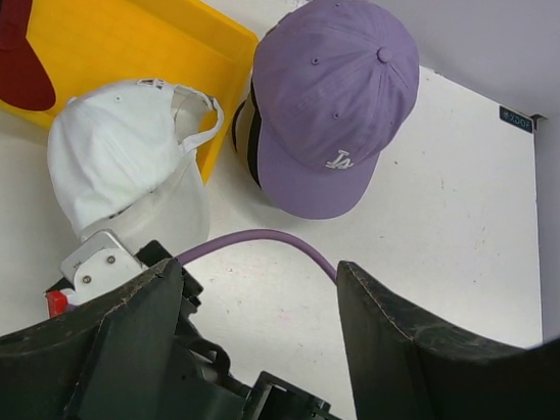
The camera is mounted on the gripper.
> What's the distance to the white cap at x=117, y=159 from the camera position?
36.6 centimeters
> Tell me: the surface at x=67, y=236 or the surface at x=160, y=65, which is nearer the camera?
The surface at x=67, y=236
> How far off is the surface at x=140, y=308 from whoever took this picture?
10.4 centimeters
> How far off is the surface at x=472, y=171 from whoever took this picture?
80.2 centimeters
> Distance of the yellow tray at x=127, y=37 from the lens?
54.8 centimeters
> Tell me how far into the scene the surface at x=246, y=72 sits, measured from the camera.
55.3 centimeters
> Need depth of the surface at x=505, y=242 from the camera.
80.2 centimeters
